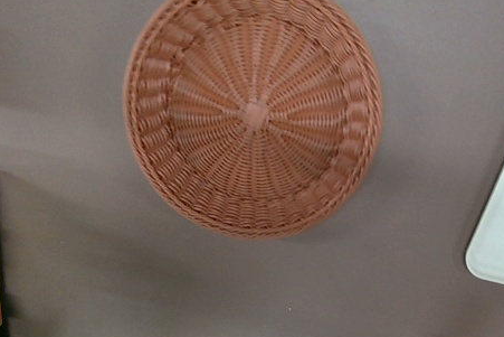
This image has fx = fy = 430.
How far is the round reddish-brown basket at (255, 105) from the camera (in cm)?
48.7
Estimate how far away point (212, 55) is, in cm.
50.9
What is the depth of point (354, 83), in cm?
48.8
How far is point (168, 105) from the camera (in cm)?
53.4
